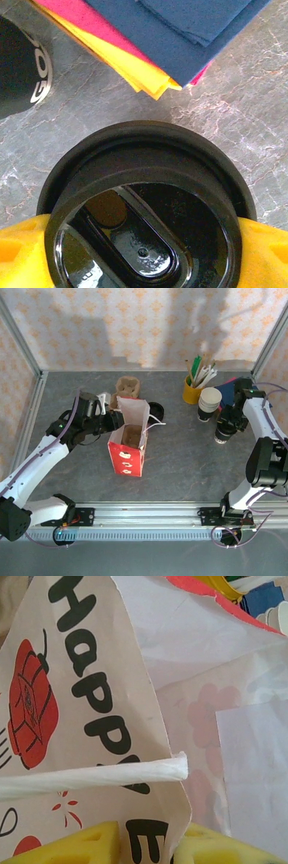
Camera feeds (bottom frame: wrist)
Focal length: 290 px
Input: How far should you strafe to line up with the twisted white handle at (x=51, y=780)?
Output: 2 cm left
